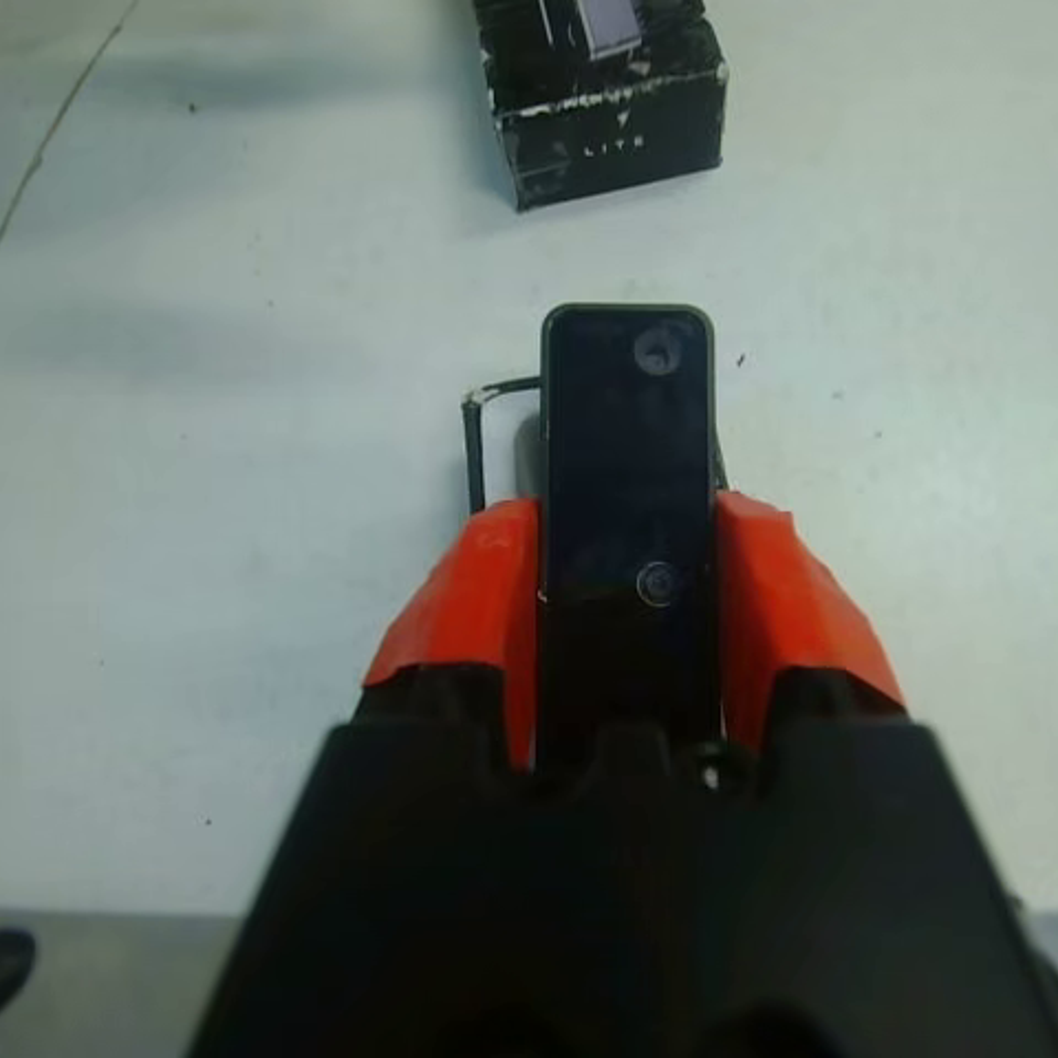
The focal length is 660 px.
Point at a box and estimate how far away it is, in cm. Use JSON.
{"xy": [607, 89], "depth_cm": 14.7}
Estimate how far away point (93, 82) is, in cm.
20.2
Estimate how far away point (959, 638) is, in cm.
13.1
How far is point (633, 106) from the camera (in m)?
0.150
